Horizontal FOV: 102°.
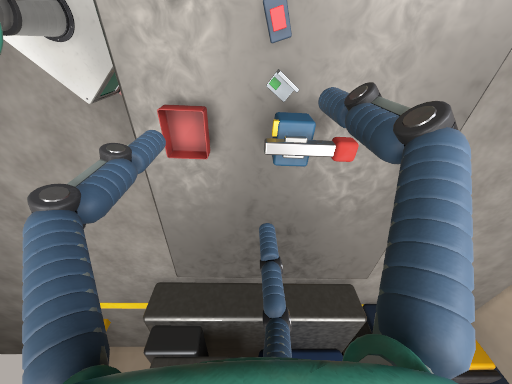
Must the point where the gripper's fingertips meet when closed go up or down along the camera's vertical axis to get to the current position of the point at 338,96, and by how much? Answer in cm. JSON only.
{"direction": "up", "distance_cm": 3.1}

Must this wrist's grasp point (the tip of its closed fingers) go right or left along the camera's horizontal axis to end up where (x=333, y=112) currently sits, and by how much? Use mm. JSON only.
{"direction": "right", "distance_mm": 47}

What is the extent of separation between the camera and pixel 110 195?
94 millimetres

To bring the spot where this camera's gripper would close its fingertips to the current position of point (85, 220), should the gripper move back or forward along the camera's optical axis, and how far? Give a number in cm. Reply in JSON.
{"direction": "back", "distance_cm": 8.1}

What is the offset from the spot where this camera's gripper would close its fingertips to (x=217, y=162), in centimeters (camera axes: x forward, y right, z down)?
(51.5, -12.2, -7.5)

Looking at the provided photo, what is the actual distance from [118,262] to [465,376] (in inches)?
155.42

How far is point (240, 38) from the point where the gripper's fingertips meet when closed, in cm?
47.3

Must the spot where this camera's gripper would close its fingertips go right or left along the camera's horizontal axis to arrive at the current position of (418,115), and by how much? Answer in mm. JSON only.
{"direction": "right", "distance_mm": 55}

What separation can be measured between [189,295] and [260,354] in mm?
1214

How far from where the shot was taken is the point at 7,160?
159.5 centimetres

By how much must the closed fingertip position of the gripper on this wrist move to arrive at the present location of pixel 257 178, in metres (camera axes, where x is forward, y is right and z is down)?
(0.553, 0.010, -0.025)

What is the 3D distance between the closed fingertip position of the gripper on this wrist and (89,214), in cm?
10.7

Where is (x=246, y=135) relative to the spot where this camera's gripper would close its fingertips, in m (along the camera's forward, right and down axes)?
(0.464, -0.024, -0.150)

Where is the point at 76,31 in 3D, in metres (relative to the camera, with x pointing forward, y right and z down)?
(0.901, -0.778, -0.696)

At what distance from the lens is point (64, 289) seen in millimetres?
57

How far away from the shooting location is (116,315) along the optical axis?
307.5cm

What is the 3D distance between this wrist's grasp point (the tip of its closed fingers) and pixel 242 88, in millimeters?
465

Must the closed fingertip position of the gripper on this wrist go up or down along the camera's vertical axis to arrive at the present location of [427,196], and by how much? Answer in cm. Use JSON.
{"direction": "down", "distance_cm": 2.3}

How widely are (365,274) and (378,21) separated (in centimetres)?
104.6

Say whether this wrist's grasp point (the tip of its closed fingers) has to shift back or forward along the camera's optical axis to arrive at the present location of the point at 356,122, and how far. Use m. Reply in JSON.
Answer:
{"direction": "back", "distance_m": 0.075}
